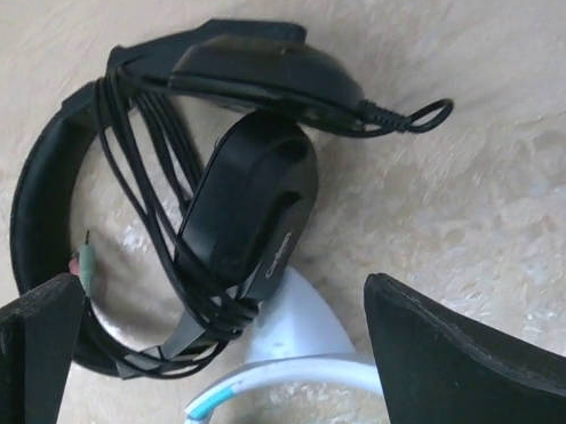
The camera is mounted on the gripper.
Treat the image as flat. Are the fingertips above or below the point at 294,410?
above

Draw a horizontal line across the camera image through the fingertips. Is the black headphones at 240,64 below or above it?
above

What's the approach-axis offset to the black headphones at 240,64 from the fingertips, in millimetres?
91 millimetres

